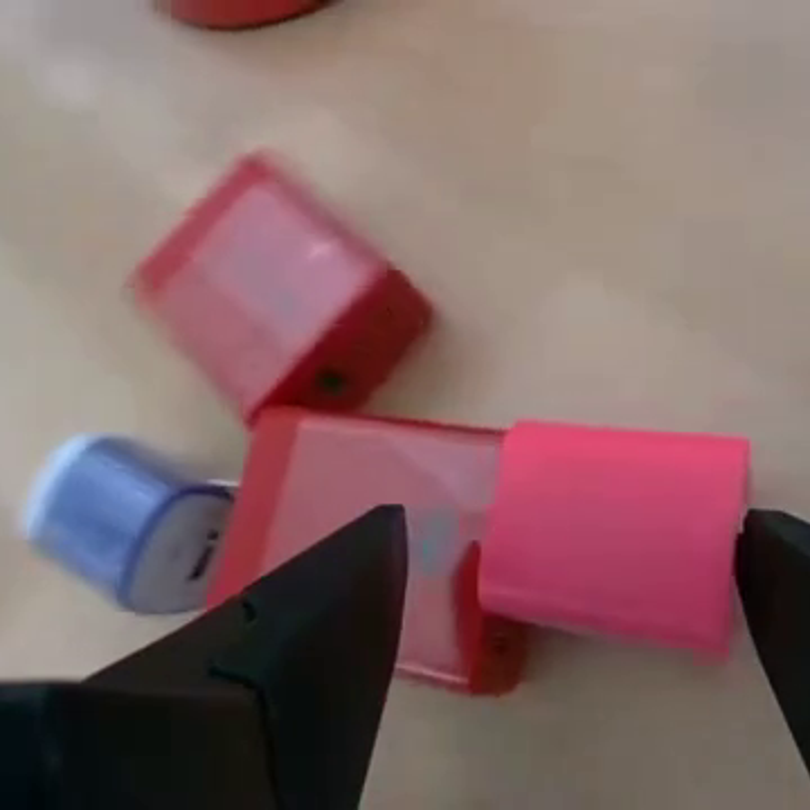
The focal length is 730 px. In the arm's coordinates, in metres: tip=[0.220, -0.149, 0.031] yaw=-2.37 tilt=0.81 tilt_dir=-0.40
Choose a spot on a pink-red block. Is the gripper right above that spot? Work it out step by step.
Pink-red block: at (613, 541)
Going straight down, the gripper lands at: (569, 533)
Error right in the picture ≈ 0.008 m
Error up in the picture ≈ -0.002 m
Picture right, in the arm's axes = (cos(yaw), sin(yaw)) = (cos(-2.37), sin(-2.37)) = (-0.717, -0.697)
Picture up, in the arm's axes = (-sin(yaw), cos(yaw)) = (0.697, -0.717)
Move = error right × picture right + error up × picture up = 0.008 × (-0.717, -0.697) + (-0.002) × (0.697, -0.717) = (-0.007, -0.004) m
New position = tip + move = (0.220, -0.149) + (-0.007, -0.004) = (0.213, -0.153) m
Distance to move = √((-0.007)² + (-0.004)²) = 0.008 m
Lined up (within 0.02 m)? 0.008 < 0.02, so yes
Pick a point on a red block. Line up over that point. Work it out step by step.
Red block: at (433, 500)
Going straight down, the gripper lands at: (569, 533)
Error right in the picture ≈ -0.024 m
Error up in the picture ≈ 0.008 m
Picture right, in the arm's axes = (cos(yaw), sin(yaw)) = (cos(-2.37), sin(-2.37)) = (-0.717, -0.697)
Picture up, in the arm's axes = (-sin(yaw), cos(yaw)) = (0.697, -0.717)
Move = error right × picture right + error up × picture up = -0.024 × (-0.717, -0.697) + 0.008 × (0.697, -0.717) = (0.023, 0.011) m
New position = tip + move = (0.220, -0.149) + (0.023, 0.011) = (0.243, -0.138) m
Distance to move = √(0.023² + 0.011²) = 0.025 m
Lined up to begin with (within 0.02 m)? 0.025 ≥ 0.02, so no
